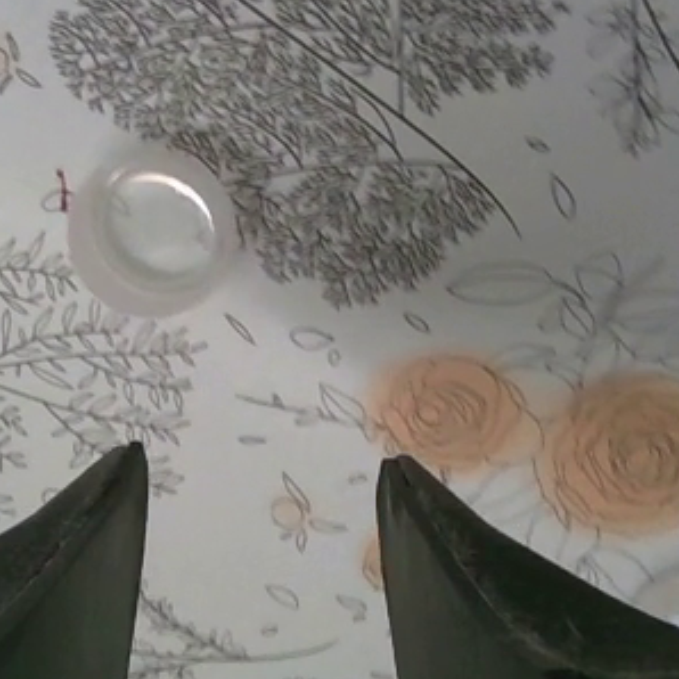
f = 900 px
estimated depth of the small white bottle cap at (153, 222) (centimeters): 18
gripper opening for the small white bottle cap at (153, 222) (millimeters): 36
